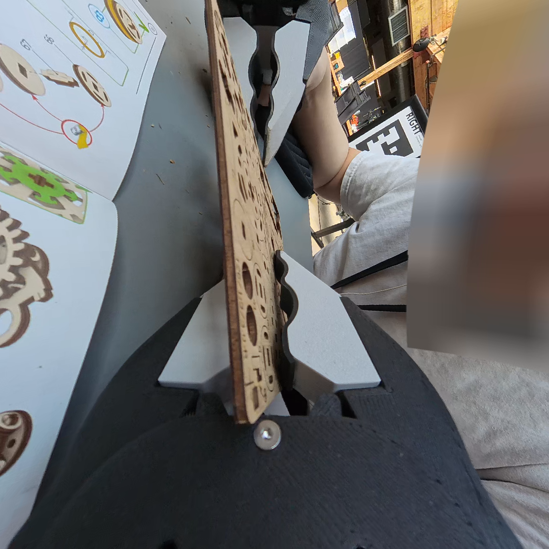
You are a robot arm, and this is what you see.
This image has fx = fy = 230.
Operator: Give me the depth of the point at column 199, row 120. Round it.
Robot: 0.18 m
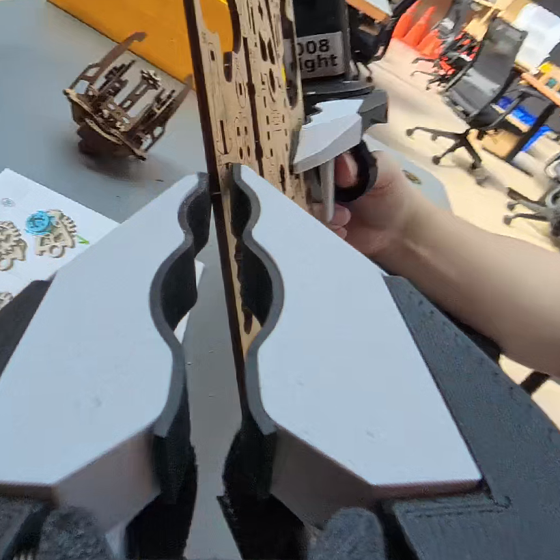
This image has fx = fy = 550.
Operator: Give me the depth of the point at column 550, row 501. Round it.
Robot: 0.07 m
